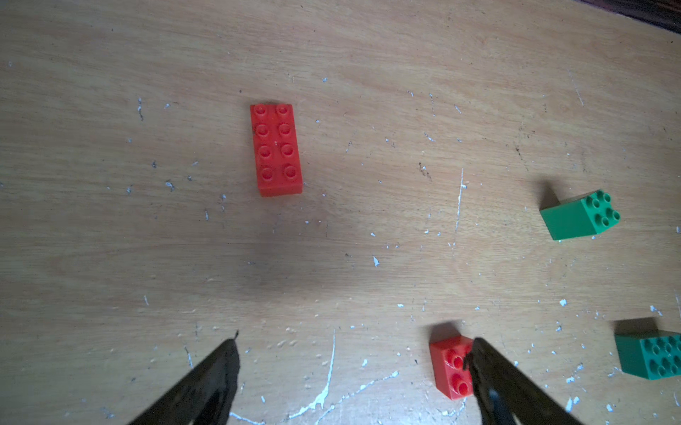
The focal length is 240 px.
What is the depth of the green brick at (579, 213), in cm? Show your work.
Actual size ~ 3.2 cm
Opposite edges: (575, 200), (586, 235)
Apparent size = sqrt((586 - 575)**2 + (235 - 200)**2) = 37 px
Distance = focal length * actual size / apparent size = 240 * 3.2 / 37 = 20.8 cm
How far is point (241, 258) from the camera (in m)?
0.176
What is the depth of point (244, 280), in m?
0.174
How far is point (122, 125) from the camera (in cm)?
17.7
